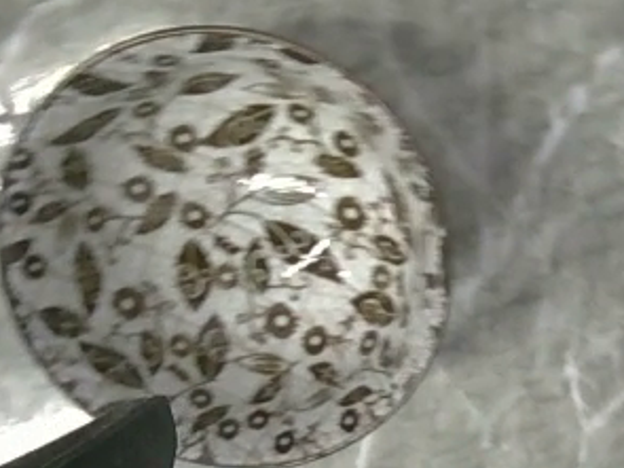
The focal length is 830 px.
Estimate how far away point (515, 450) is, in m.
0.292
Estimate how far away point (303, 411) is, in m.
0.242
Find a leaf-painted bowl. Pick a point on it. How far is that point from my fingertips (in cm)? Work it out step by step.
Where the fingertips would meet: at (402, 421), depth ≈ 14.9 cm
Leaf-painted bowl: at (221, 238), depth ≈ 25.9 cm
Ahead = object depth - fingertip depth = 25.9 - 14.9 = 11.0 cm
Right of the fingertips ≈ -6.1 cm
Down from the fingertips ≈ -4.3 cm
Distance = √(ahead² + right² + down²) = √(11.0² + (-6.1)² + (-4.3)²) = 13.3 cm
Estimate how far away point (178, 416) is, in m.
0.239
